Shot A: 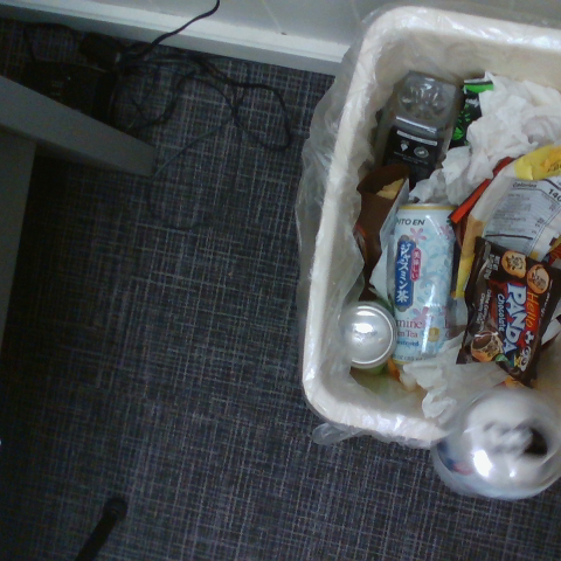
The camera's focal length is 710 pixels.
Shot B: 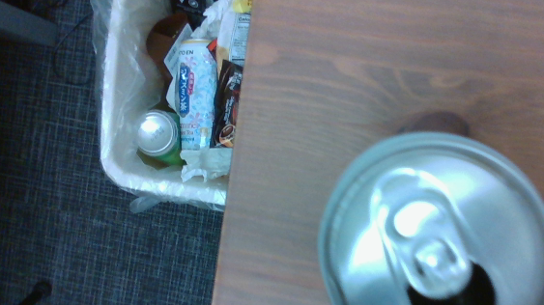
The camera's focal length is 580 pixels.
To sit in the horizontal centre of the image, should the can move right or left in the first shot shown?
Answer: left
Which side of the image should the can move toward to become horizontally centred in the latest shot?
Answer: right
